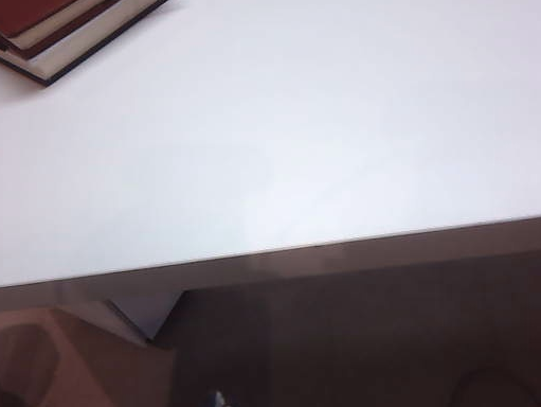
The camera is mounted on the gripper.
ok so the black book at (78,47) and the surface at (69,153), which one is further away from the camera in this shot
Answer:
The black book at (78,47)
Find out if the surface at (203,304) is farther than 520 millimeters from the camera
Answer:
Yes
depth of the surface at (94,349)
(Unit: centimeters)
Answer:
113.5 centimeters
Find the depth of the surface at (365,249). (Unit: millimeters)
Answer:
222 millimeters
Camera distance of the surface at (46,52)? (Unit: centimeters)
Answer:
39.1 centimeters
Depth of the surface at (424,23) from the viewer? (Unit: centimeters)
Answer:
31.2 centimeters
